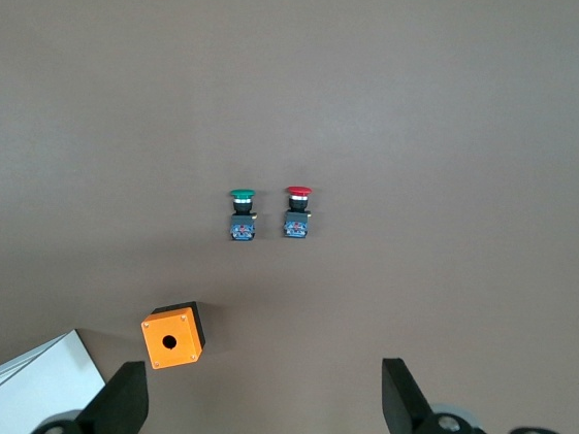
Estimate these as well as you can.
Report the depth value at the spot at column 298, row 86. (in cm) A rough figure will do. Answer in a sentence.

That's 63 centimetres.

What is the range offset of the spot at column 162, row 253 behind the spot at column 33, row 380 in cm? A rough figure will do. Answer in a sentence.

That's about 13 centimetres.

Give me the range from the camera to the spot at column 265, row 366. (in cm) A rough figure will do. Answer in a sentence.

I'd say 68 centimetres.

